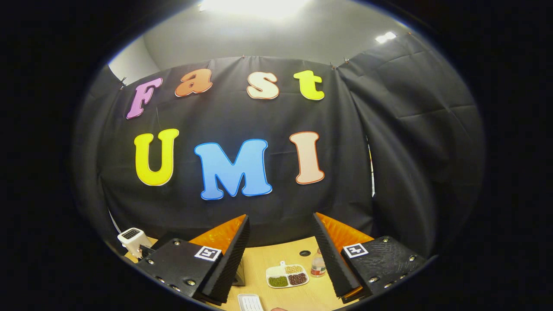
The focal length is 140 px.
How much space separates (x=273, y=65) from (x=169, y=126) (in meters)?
0.707

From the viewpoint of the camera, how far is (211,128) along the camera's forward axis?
555 mm

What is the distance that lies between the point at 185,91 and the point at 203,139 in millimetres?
333

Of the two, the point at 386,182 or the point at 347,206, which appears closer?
the point at 386,182

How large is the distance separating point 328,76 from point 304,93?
29.2 centimetres

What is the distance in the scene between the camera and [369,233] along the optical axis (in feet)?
1.963

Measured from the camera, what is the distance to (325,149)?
0.692 meters

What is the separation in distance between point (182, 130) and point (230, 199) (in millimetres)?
422

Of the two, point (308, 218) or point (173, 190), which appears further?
point (308, 218)

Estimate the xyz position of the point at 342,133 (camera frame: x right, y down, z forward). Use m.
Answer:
(0.368, -0.158, 0.696)

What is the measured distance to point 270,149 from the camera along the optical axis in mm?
625

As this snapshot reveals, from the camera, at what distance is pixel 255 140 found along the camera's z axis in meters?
0.608

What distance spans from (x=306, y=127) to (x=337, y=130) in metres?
0.188

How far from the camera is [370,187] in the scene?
642 millimetres

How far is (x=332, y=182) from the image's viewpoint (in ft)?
2.266

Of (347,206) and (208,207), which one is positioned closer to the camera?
(208,207)

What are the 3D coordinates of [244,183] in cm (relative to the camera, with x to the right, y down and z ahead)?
(-14.1, 12.5, 58.6)

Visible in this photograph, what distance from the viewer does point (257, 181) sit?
601 mm

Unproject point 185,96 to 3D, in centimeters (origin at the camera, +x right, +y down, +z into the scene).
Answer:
(-46.1, -35.9, 51.4)

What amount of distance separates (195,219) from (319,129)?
81.5cm

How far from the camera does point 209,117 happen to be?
1.815 feet
